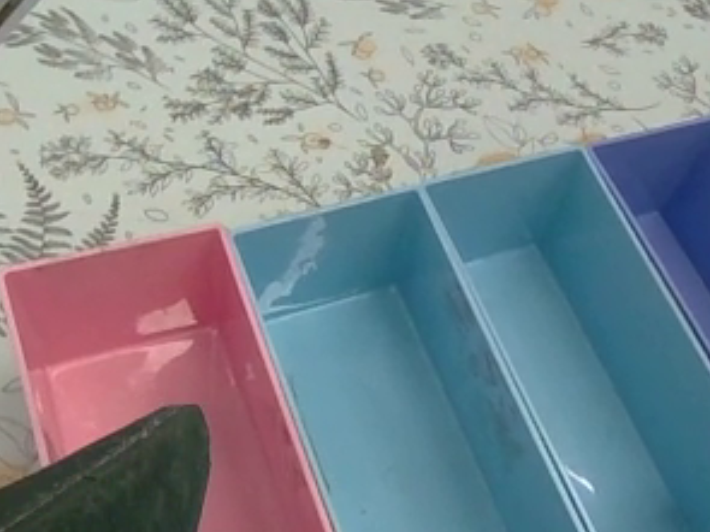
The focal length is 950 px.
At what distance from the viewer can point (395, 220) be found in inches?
14.50

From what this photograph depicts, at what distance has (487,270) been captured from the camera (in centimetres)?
42.3

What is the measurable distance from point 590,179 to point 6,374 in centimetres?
24.0

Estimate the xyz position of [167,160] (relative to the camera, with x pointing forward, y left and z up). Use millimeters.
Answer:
(444, 83, 47)

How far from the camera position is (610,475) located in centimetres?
37.6

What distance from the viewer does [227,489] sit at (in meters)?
0.359

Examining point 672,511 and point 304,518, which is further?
point 672,511

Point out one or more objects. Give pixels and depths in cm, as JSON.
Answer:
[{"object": "organiser", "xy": [460, 408], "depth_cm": 37.2}]

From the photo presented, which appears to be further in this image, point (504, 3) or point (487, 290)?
point (504, 3)

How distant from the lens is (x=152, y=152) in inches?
17.52

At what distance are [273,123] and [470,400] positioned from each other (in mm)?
177

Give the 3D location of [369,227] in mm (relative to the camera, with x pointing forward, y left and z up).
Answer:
(366, -6, 14)

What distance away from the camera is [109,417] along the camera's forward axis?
37.0cm

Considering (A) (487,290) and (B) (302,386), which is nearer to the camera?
(B) (302,386)

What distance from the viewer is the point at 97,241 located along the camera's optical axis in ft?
1.369

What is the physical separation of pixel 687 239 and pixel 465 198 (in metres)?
0.131

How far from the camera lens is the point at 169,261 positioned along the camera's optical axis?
34.5cm

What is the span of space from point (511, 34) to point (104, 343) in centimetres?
27.5
